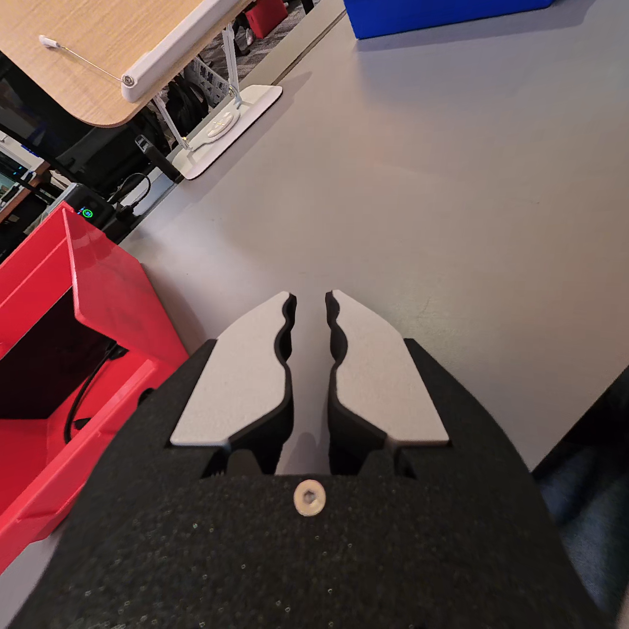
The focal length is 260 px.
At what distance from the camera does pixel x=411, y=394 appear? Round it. About 3 in from the camera.
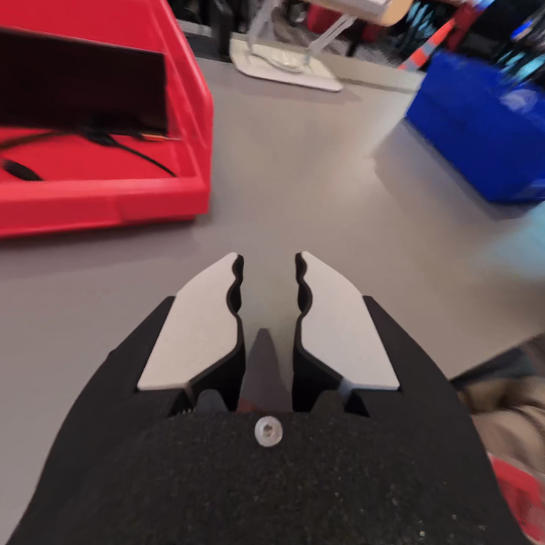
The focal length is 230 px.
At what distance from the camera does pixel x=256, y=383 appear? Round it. About 6 in from the camera.
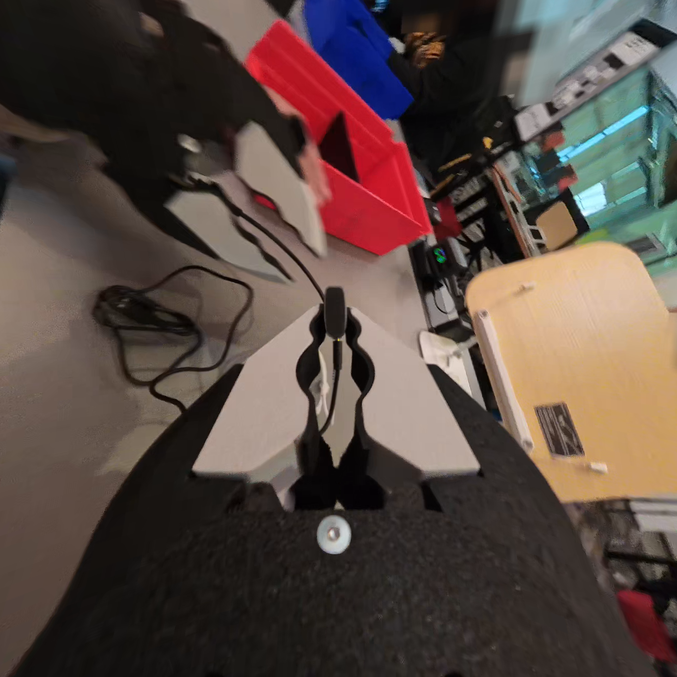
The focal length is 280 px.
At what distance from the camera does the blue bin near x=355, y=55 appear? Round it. About 26 in from the camera.
